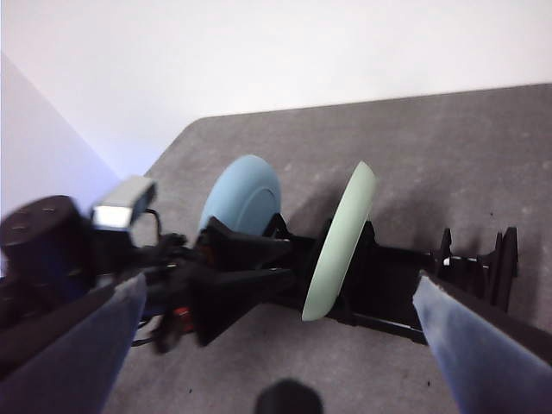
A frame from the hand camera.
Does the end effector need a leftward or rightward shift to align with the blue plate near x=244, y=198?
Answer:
left
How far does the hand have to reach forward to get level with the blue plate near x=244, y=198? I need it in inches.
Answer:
roughly 13.2 in
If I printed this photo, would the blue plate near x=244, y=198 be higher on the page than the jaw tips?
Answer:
yes
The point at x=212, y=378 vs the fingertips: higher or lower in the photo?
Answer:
lower
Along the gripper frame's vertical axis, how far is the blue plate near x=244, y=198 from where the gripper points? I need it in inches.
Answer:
3.7 in down
